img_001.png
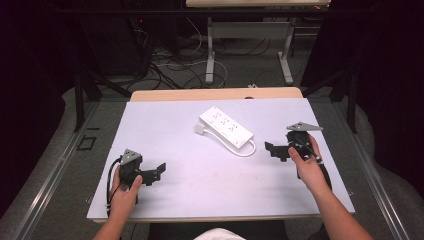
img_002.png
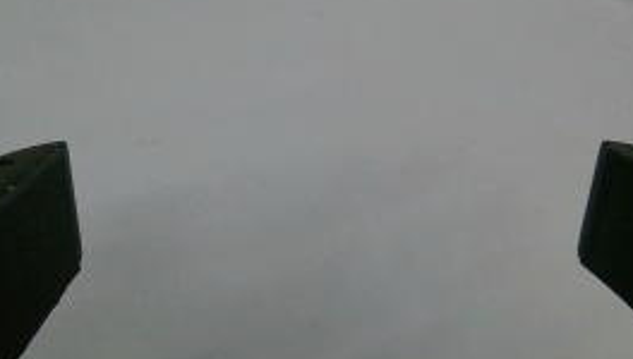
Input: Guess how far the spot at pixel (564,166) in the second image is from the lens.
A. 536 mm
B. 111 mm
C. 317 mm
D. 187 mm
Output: D.
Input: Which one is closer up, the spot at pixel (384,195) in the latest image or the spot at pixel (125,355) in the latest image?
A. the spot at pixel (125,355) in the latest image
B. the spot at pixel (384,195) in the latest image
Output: A.
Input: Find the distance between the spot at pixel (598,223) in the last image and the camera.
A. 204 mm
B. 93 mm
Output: B.
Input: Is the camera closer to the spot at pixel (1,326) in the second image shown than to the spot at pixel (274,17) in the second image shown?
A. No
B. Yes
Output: B.
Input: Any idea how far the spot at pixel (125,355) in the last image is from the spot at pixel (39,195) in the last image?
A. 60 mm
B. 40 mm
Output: A.
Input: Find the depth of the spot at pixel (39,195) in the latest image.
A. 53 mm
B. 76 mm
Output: B.
